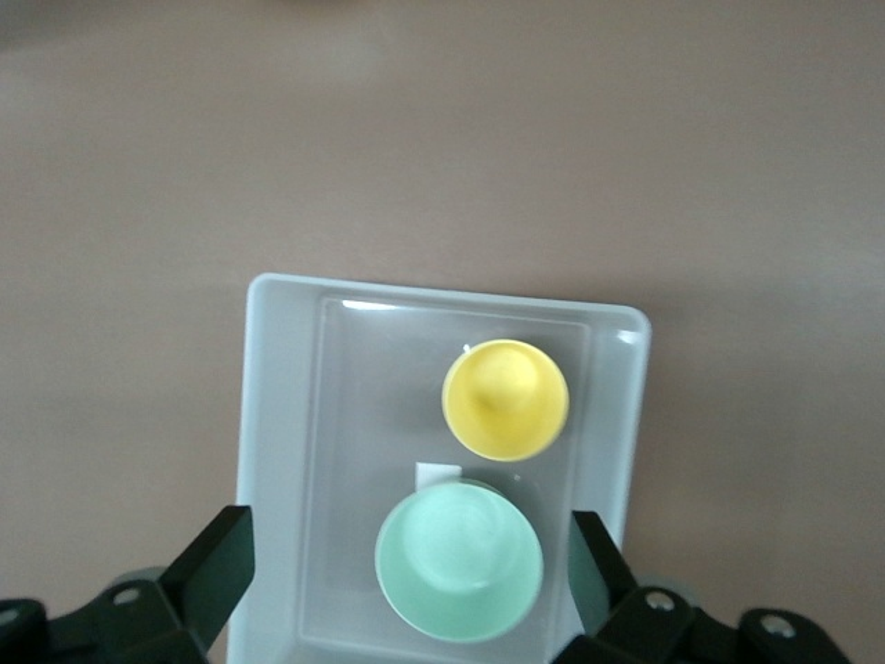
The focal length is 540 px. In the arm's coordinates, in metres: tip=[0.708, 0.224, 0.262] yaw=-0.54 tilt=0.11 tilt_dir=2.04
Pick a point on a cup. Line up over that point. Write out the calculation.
Cup: at (459, 563)
Going straight down, the gripper lands at: (458, 425)
Error right in the image ≈ -0.008 m
Error up in the image ≈ -0.128 m
Image right, in the arm's axes = (cos(yaw), sin(yaw)) = (cos(-0.54), sin(-0.54)) = (0.858, -0.514)
Image up, in the arm's axes = (-sin(yaw), cos(yaw)) = (0.514, 0.858)
Move = error right * image right + error up * image up = -0.008 * (0.858, -0.514) + (-0.128) * (0.514, 0.858) = (-0.073, -0.106) m
Goal = tip + move = (0.708, 0.224) + (-0.073, -0.106) = (0.635, 0.118) m
Length of the move = sqrt((-0.073)^2 + (-0.106)^2) = 0.129 m
Already lined up (within 0.02 m)? 0.129 >= 0.02, so no
